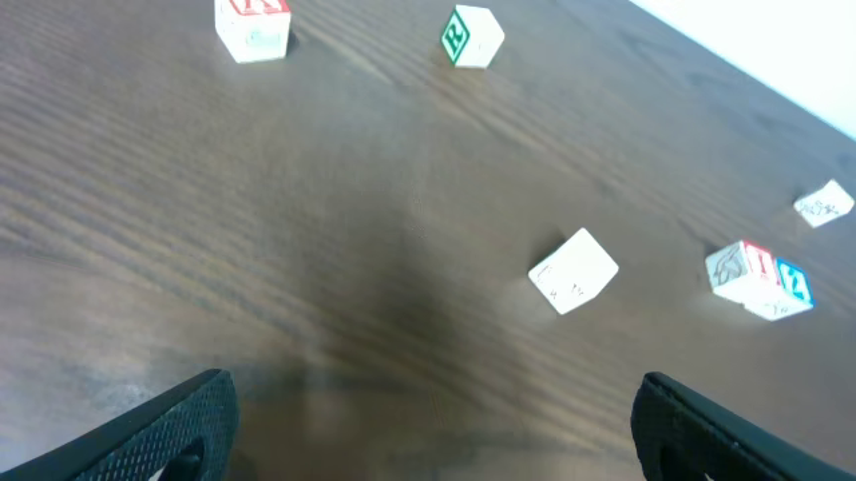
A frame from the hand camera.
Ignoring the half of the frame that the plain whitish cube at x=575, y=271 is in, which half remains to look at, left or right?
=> Left.
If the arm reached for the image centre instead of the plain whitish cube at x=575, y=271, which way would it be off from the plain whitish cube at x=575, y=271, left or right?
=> Left.
